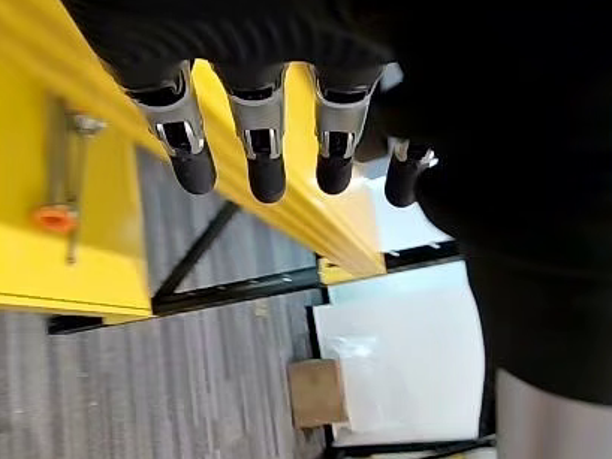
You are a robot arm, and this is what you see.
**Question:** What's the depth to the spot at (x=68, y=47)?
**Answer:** 161 mm

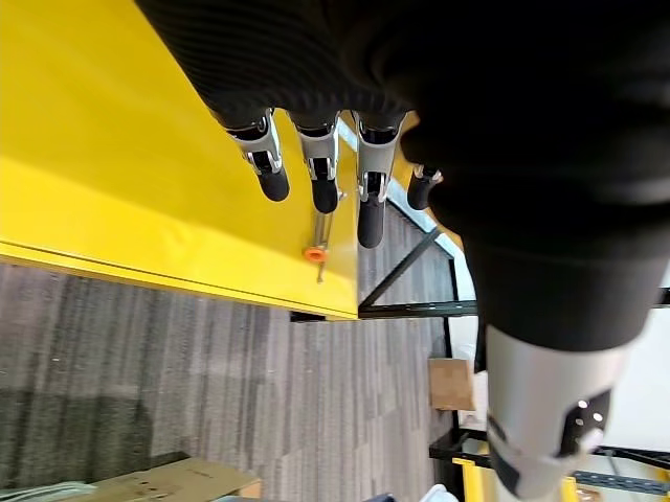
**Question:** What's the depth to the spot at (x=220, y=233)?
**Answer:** 468 mm

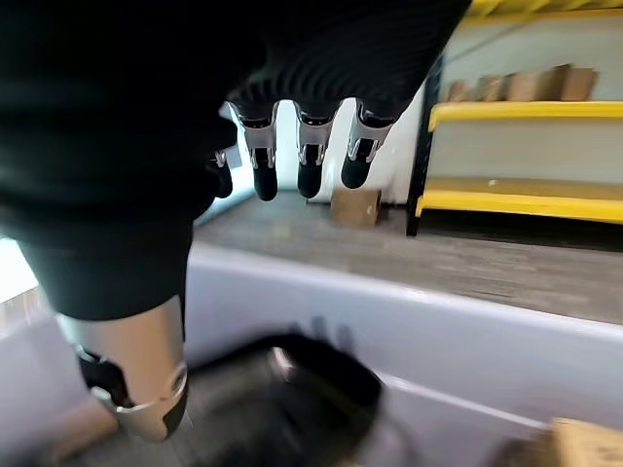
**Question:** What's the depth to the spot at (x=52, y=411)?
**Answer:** 212 mm

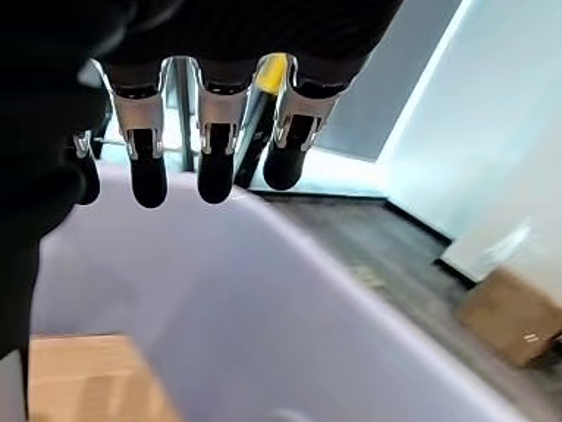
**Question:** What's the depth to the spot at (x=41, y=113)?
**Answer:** 53 mm

